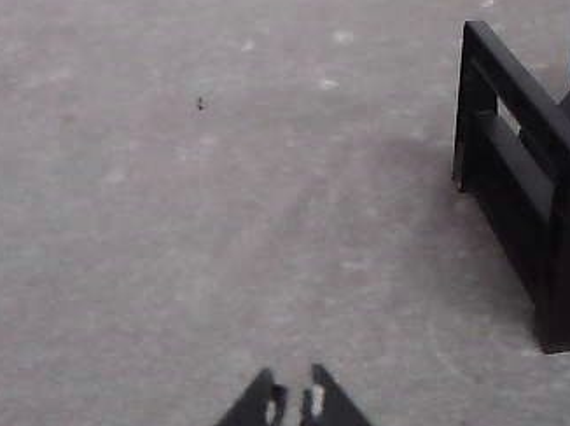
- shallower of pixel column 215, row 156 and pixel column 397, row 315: pixel column 397, row 315
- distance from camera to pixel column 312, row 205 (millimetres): 372
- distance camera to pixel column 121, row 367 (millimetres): 293
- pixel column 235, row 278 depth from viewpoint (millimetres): 331
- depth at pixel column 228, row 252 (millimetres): 347
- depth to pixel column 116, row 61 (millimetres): 532
